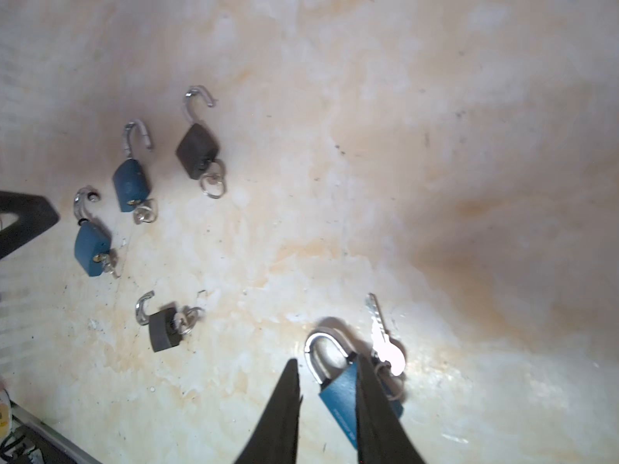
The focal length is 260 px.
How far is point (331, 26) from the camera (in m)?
0.16
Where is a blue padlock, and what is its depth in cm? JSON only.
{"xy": [92, 239], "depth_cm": 27.7}
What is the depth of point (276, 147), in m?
0.18
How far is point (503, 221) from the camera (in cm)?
12.3
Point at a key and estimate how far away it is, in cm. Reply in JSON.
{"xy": [387, 350], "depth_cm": 14.9}
